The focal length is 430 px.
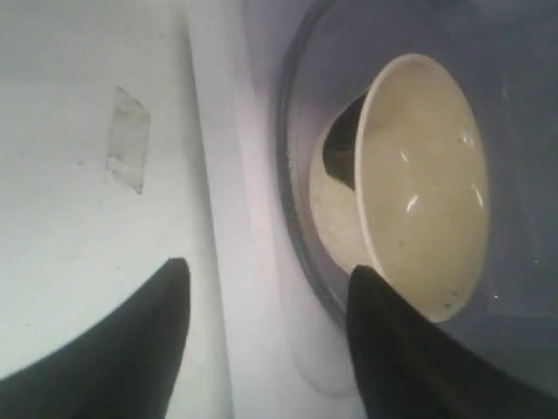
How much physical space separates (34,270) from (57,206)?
0.028 metres

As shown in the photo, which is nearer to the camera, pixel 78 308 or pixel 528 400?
pixel 528 400

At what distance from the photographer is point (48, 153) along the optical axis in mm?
193

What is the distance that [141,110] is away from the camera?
8.86 inches

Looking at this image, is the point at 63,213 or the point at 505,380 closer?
the point at 505,380

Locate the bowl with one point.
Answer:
(429,192)

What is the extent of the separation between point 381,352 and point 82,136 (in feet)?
0.554

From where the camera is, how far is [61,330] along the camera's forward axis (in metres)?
0.185

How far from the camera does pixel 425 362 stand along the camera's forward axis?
0.261 feet

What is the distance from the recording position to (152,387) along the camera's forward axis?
70 mm

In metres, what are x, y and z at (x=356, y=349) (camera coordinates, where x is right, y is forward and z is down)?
(0.022, 0.125, 0.039)

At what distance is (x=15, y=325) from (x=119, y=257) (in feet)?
0.161

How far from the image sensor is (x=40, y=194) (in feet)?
0.617

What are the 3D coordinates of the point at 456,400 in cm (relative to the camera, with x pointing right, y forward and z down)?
(2.6, 6.7, 2.8)

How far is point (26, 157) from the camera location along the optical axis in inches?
7.35

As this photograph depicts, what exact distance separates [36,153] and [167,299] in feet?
0.425

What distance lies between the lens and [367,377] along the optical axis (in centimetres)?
11.4

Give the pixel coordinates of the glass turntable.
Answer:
(297,174)
